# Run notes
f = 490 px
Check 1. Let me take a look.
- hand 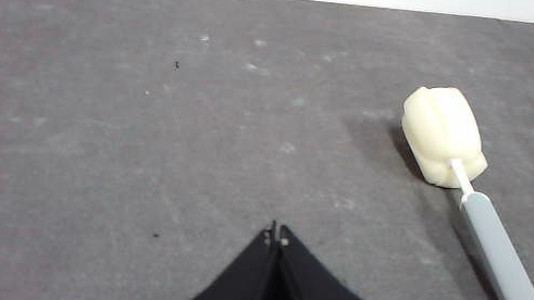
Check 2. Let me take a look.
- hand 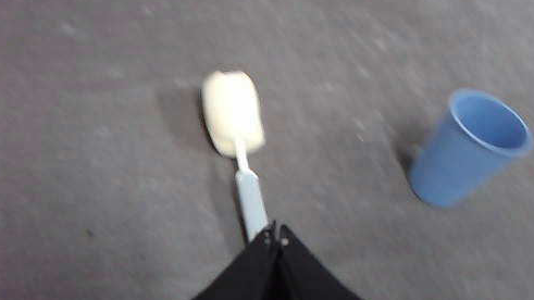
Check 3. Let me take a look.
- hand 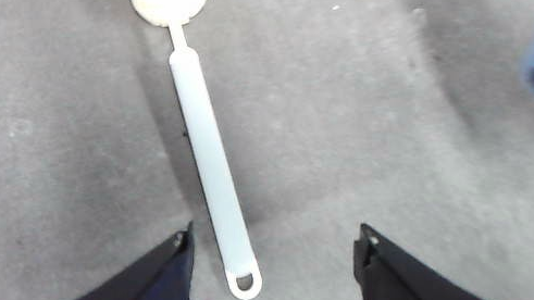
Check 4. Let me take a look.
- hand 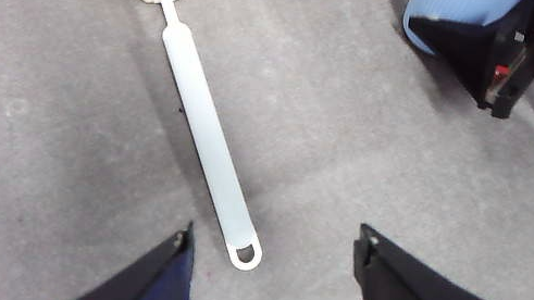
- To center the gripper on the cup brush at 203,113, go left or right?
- Left
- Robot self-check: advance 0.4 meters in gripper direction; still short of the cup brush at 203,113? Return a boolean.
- False
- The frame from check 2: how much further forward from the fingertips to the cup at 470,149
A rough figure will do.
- 0.30 meters
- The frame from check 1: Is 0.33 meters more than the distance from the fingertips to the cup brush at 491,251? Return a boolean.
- True
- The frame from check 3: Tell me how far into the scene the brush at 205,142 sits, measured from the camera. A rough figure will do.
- 0.31 meters
